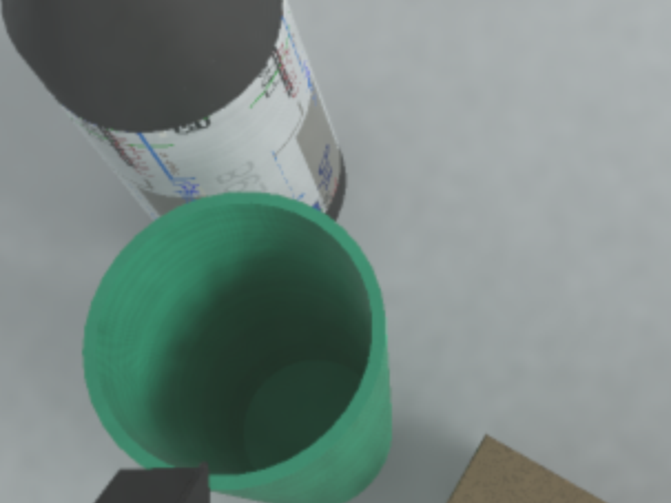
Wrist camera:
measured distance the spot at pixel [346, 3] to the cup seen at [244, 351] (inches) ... 5.4
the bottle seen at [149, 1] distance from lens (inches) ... 10.9
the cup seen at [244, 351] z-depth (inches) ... 14.8
